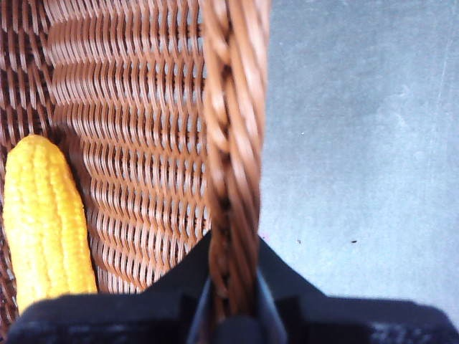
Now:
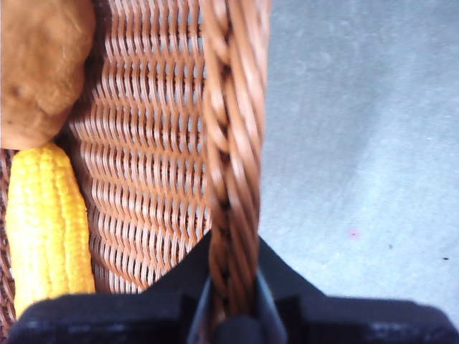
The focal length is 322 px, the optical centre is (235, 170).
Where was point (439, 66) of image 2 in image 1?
[295, 66]
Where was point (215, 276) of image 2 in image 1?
on the gripper
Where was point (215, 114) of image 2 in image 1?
moved
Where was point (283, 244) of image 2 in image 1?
hidden
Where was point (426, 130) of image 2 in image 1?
[301, 126]
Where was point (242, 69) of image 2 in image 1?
moved
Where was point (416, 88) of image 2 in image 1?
[281, 92]
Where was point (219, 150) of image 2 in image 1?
moved
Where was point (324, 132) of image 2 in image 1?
hidden
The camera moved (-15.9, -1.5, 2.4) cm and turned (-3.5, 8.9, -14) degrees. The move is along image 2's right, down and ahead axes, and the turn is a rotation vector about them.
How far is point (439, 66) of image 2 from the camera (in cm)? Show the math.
Same point in image 1: (295, 66)
Lens distortion: small
Without the rotation = (295, 66) rotated by (3.5, -8.9, 14) degrees = (271, 58)
Shift in x = 271 - 439 = -168 px
Pixels from centre = 271 - 235 = 36 px
Depth = (focal length * move right - pixels from centre * move ahead) / shift = (322 * (-15.9) - 36 * 2.4) / (-168) = (-5119.8 - 86.4) / (-168) = -5206.2 / (-168) = 31.0 cm
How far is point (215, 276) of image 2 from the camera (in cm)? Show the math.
Same point in image 1: it moves with the camera, so can't triangulate
Depth ~ 8.9 cm
